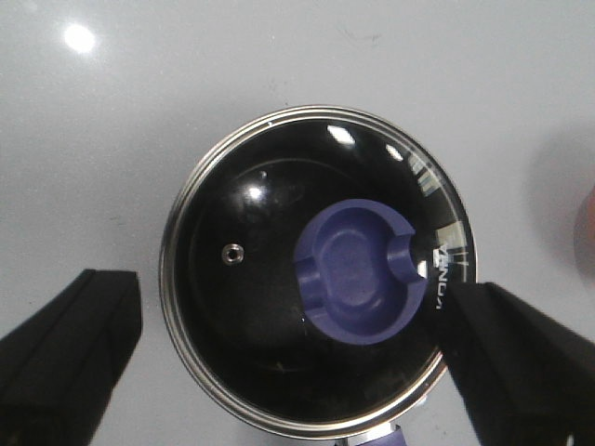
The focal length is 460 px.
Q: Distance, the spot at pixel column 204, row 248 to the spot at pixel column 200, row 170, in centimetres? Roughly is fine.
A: 9
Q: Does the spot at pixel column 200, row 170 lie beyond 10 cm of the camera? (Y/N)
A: Y
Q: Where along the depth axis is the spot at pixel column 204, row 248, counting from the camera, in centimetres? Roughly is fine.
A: 30
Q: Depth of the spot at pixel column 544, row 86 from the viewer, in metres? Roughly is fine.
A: 0.38
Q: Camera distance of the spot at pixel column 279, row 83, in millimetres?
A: 332
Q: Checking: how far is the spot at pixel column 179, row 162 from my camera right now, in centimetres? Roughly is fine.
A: 31
